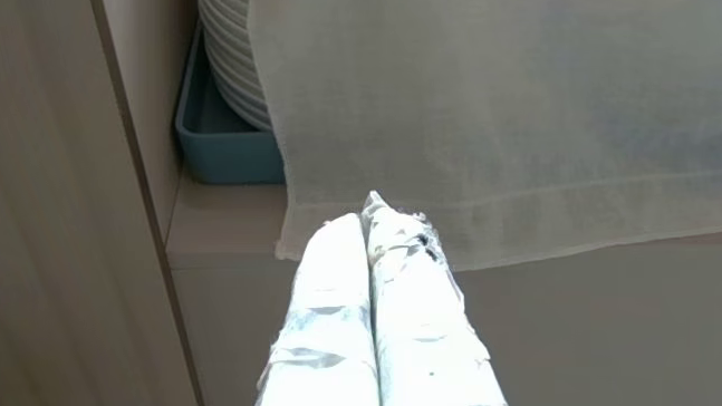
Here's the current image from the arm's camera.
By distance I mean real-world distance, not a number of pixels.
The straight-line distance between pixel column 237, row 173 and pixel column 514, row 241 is 18 cm.
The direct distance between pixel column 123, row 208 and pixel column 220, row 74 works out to 14 cm.
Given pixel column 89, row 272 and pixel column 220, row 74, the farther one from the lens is pixel column 220, row 74.
